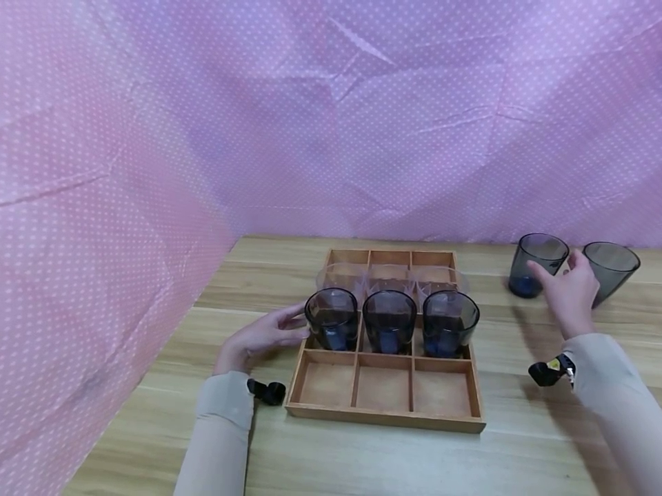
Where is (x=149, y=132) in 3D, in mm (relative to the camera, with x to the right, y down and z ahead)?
(-306, -220, 578)

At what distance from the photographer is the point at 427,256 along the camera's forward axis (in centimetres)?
63.5

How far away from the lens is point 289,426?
45.7 cm

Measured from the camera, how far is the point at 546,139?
46.2 centimetres

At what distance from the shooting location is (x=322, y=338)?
49.9 centimetres

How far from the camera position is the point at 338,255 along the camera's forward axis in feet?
2.24

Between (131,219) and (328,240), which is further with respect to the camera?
(328,240)

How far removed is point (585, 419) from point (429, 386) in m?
0.20

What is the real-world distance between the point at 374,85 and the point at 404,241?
0.37 meters

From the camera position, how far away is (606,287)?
46.4 cm

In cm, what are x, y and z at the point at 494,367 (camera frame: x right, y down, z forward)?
(25.2, 20.5, 47.0)

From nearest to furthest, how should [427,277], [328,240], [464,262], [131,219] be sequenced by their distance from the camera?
1. [131,219]
2. [427,277]
3. [464,262]
4. [328,240]

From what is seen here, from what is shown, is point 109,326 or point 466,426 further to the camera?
point 109,326

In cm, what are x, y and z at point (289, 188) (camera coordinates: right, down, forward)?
(-8.5, -13.8, 67.7)

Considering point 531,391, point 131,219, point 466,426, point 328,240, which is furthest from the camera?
point 328,240

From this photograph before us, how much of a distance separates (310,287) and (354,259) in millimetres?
114

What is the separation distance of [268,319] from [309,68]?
432 millimetres

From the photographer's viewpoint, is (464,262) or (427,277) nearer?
(427,277)

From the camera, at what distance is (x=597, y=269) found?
47.1 centimetres

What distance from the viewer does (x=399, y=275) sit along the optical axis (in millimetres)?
591

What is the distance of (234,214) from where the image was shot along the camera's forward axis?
764 mm

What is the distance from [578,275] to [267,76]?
55.9 centimetres

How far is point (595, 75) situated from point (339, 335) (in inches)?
20.70
